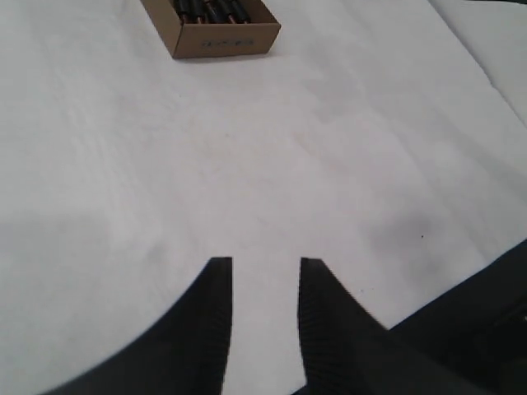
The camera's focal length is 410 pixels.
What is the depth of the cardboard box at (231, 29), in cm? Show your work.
Actual size ≈ 15.4 cm
Opposite edges: (156, 29), (279, 29)
Size in pixels = 279 - 156 = 123 px
Distance = focal length · actual size / size in pixels = 410 · 15.4 / 123 = 51.3 cm
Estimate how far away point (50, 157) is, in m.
0.375
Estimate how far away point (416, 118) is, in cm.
65.5
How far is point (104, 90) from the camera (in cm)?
43.8
